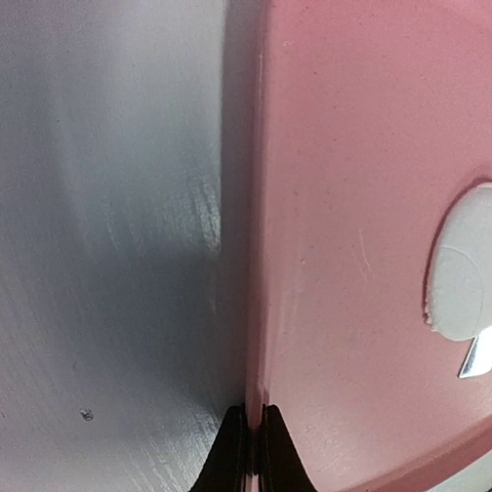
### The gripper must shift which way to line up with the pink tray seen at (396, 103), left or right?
right

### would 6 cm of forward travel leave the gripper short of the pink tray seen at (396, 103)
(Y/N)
N

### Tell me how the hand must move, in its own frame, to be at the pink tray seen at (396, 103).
3.6 cm right, 8.4 cm up, 2.7 cm forward

